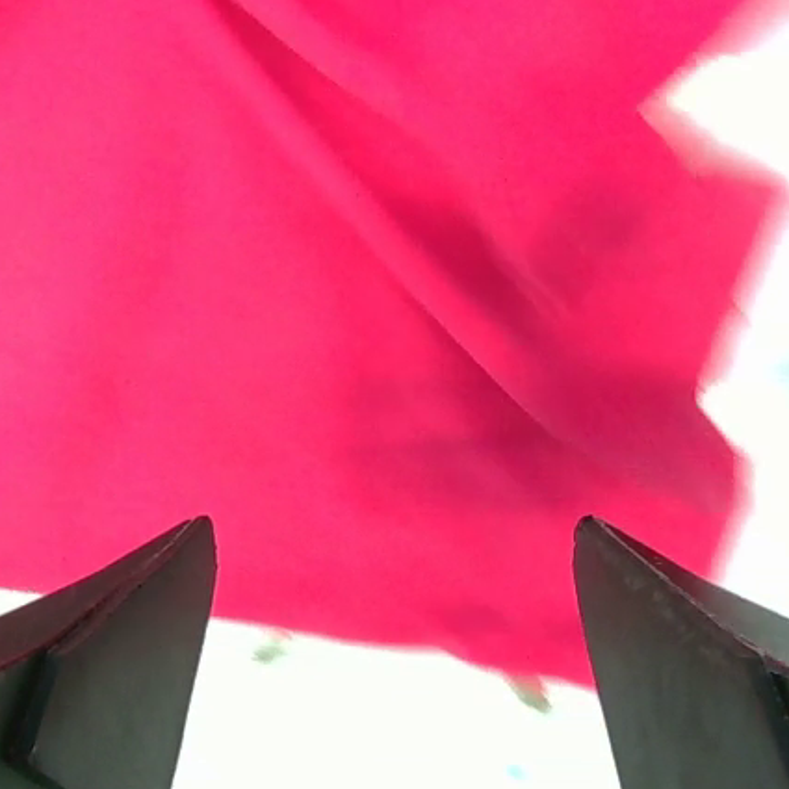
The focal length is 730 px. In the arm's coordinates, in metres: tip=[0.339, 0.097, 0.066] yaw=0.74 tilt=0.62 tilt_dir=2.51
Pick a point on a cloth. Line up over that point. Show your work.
Cloth: at (357, 279)
Where the gripper would land: (421, 465)
Gap right in the picture ≈ -0.016 m
Gap up in the picture ≈ 0.049 m
Picture right, in the arm's axes = (cos(yaw), sin(yaw)) = (cos(0.74), sin(0.74)) = (0.738, 0.674)
Picture up, in the arm's axes = (-sin(yaw), cos(yaw)) = (-0.674, 0.738)
Move = gap right × picture right + gap up × picture up = -0.016 × (0.738, 0.674) + 0.049 × (-0.674, 0.738) = (-0.045, 0.025) m
Goal = tip + move = (0.339, 0.097) + (-0.045, 0.025) = (0.294, 0.122) m
Distance to move = √((-0.045)² + 0.025²) = 0.051 m
Lined up before the move (within 0.02 m)? 0.051 ≥ 0.02, so no
